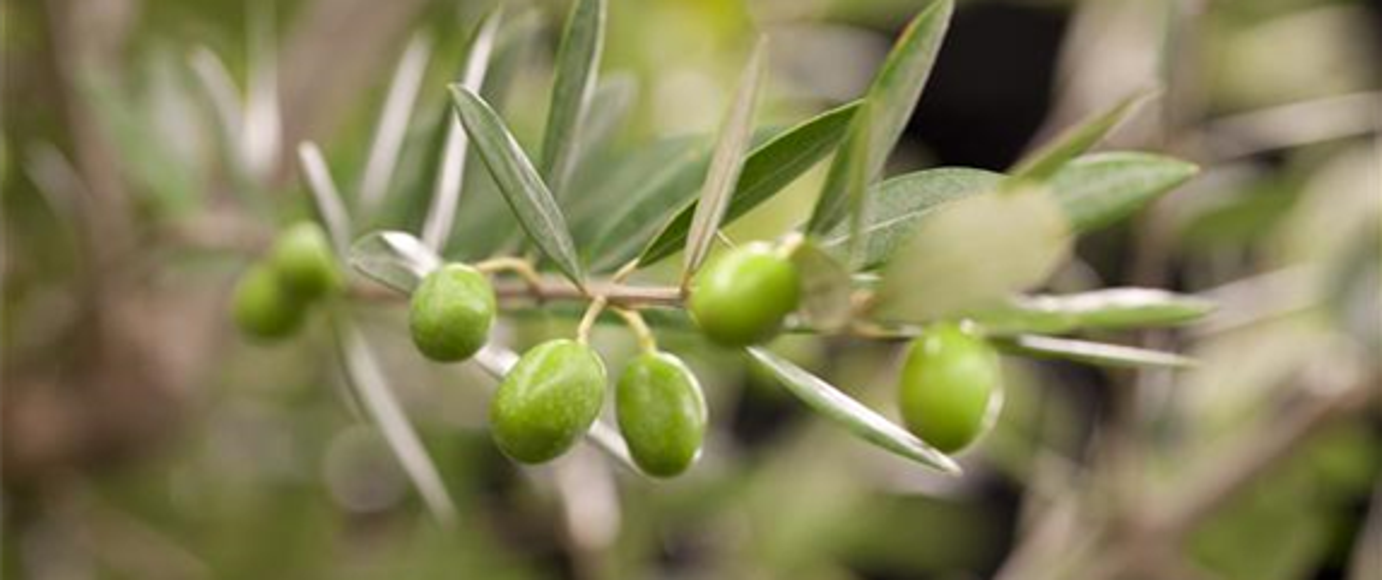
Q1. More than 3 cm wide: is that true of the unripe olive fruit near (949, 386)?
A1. nope

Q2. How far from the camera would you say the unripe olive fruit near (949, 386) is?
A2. 36.1 cm

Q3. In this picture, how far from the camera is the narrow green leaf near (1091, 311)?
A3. 39.3 cm

